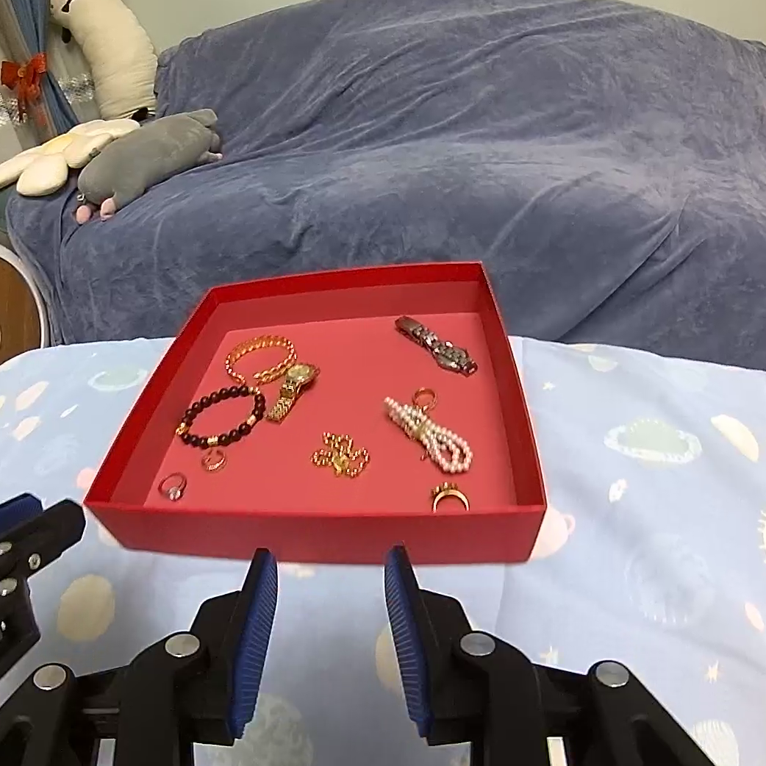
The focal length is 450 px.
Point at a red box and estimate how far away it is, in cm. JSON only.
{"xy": [273, 499], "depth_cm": 27.2}
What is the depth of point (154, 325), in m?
0.992
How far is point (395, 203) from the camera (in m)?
0.693
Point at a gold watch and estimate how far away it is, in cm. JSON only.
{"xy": [298, 376], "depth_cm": 32.8}
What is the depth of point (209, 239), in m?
0.830
